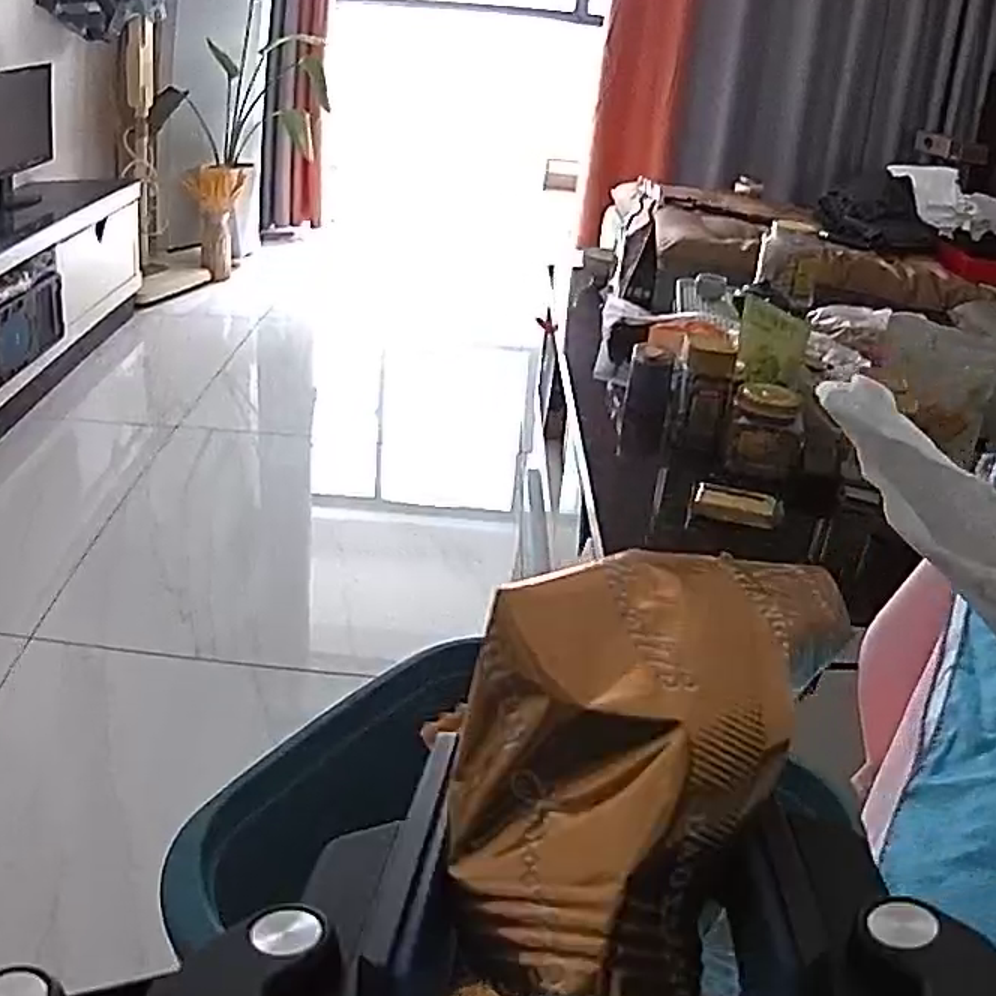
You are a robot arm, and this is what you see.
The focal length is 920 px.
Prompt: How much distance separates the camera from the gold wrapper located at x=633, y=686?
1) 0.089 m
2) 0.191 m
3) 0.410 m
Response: 1

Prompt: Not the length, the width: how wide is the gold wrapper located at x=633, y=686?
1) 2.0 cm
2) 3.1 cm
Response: 2

